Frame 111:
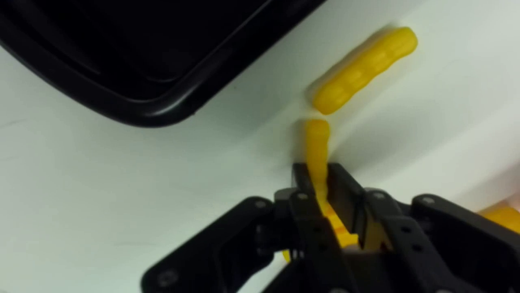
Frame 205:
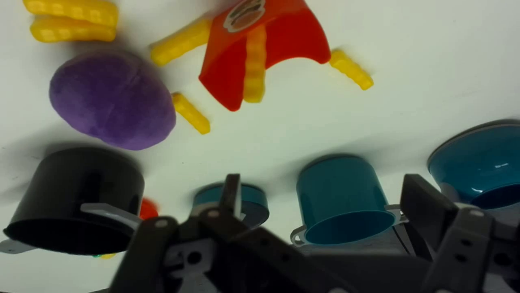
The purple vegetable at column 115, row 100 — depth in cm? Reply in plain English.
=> The range from the camera to the purple vegetable at column 115, row 100 is 20.9cm.
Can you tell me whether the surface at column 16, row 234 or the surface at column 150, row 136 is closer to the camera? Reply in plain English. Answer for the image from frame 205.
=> Checking the surface at column 16, row 234 against the surface at column 150, row 136, the one with less depth is the surface at column 150, row 136.
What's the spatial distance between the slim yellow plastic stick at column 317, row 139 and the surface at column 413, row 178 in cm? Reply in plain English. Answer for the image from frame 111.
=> The slim yellow plastic stick at column 317, row 139 and the surface at column 413, row 178 sit about 6.5cm from each other.
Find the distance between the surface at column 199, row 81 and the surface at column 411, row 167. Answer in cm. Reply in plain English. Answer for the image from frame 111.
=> The straight-line distance between the surface at column 199, row 81 and the surface at column 411, row 167 is 12.8cm.
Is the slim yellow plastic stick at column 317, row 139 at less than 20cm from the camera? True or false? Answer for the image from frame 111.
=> true
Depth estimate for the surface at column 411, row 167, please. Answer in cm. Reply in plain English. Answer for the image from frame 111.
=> The estimated depth of the surface at column 411, row 167 from the camera is 17.2cm.
